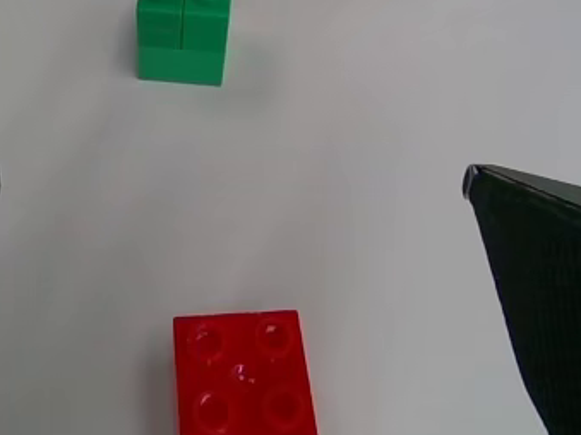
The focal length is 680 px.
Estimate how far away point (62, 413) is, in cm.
17.6
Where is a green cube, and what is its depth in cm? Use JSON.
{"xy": [160, 2], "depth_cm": 21.6}
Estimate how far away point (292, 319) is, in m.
0.160
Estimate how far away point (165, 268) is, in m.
0.202
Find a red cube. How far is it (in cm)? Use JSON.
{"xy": [240, 363], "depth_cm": 15.4}
